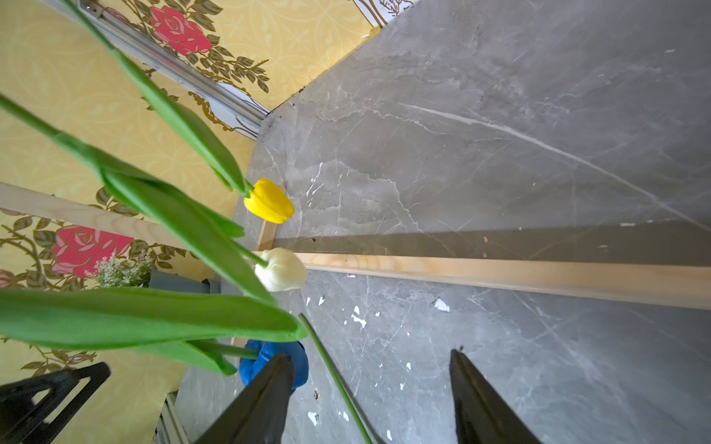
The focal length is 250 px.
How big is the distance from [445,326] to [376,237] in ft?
0.391

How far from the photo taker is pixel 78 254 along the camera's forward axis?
0.507 m

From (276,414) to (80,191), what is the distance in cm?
71.3

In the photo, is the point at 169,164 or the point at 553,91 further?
the point at 169,164

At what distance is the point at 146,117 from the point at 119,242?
277mm

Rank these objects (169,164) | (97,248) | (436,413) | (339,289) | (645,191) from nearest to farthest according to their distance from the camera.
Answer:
1. (645,191)
2. (436,413)
3. (339,289)
4. (97,248)
5. (169,164)

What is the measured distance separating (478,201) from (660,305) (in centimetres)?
12.2

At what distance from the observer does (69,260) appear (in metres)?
0.499

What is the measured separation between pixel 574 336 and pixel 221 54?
2.522 ft

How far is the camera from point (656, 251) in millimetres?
145

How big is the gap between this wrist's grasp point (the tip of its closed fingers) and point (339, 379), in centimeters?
20.5

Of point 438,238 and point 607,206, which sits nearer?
point 607,206

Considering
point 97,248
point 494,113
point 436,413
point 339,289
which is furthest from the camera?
point 97,248

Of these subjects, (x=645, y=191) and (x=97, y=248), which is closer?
(x=645, y=191)

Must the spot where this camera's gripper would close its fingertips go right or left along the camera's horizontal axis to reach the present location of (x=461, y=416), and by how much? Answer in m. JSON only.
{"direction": "right", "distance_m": 0.031}

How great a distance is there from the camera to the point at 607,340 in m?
0.147

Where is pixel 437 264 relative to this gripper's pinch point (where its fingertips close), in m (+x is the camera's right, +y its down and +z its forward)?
(0.054, -0.022, 0.090)

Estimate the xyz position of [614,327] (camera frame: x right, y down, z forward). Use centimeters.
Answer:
(14.8, 5.7, 14.7)

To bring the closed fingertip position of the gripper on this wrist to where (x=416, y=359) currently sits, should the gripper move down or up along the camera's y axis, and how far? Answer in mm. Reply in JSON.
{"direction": "down", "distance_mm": 61}

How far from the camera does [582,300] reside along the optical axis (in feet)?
0.524

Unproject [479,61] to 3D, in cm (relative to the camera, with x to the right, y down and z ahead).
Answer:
(12.6, -16.4, 27.1)

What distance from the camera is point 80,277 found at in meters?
0.509

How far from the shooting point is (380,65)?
401mm

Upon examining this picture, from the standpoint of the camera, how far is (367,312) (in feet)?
0.888

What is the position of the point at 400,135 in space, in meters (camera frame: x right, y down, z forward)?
(0.047, -0.104, 0.320)

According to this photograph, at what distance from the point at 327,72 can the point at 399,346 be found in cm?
51.3

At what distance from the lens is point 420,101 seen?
1.030 feet
